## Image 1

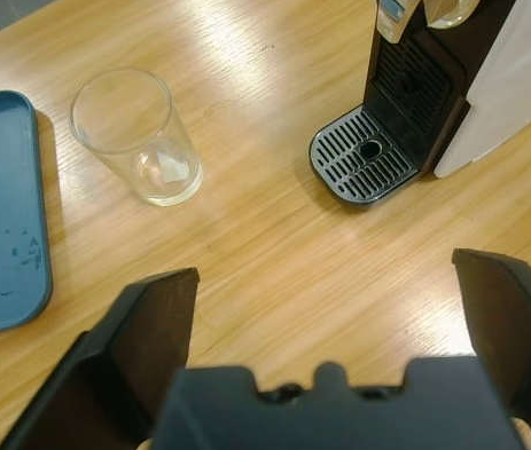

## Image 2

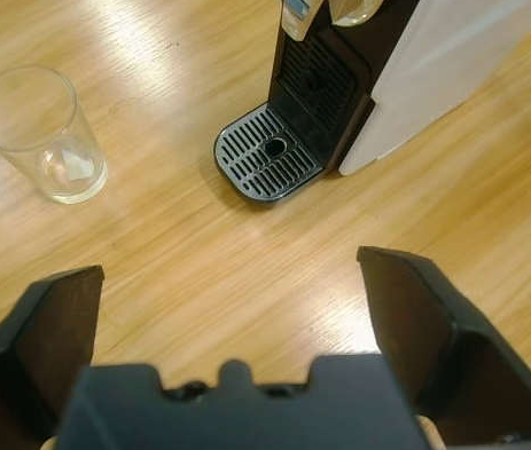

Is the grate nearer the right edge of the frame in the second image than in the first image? no
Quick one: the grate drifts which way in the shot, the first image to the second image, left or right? left
